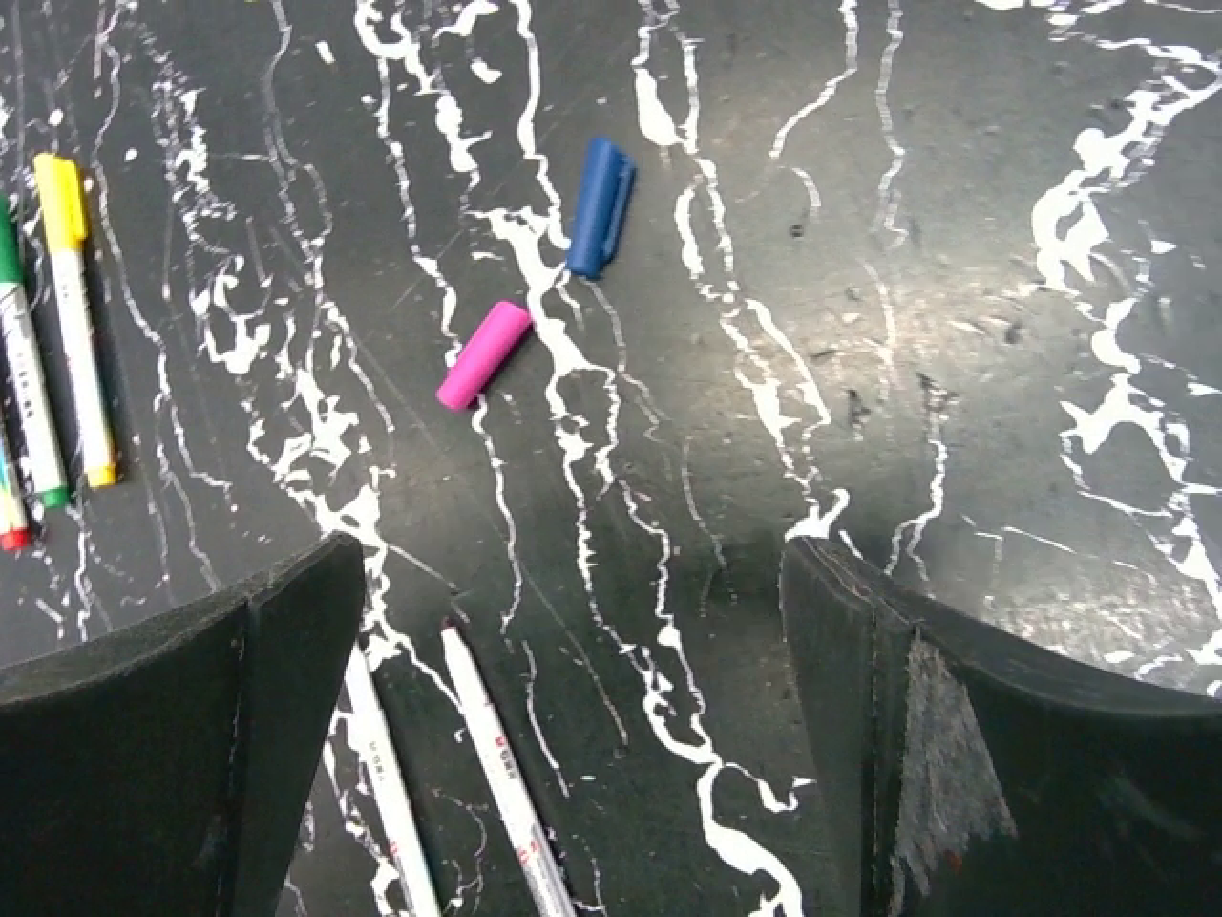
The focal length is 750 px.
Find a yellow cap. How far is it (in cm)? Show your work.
Pixel: (58, 176)
Opposite edges: (54, 155), (70, 249)
Size in the image = sqrt((70 - 54)**2 + (249 - 155)**2) = 95 px
True size ~ 4.0 cm
Depth = focal length * true size / size in the image = 750 * 4.0 / 95 = 31.6 cm
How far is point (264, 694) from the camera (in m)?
0.102
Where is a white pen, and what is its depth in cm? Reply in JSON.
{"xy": [489, 740], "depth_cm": 25.4}
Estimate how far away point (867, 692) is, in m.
0.102
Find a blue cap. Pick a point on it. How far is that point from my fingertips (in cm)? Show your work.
Where the fingertips would meet: at (571, 550), depth ~ 14.9 cm
Blue cap: at (608, 170), depth ~ 23.3 cm
Ahead = object depth - fingertip depth = 23.3 - 14.9 = 8.4 cm
Right of the fingertips ~ 0.7 cm
Down from the fingertips ~ -10.8 cm
Distance = sqrt(ahead**2 + right**2 + down**2) = sqrt(8.4**2 + 0.7**2 + (-10.8)**2) = 13.7 cm
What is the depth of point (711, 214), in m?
0.232
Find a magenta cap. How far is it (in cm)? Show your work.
Pixel: (506, 323)
Opposite edges: (445, 405), (518, 307)
Size in the image = sqrt((518 - 445)**2 + (405 - 307)**2) = 122 px
True size ~ 4.1 cm
Depth = focal length * true size / size in the image = 750 * 4.1 / 122 = 25.2 cm
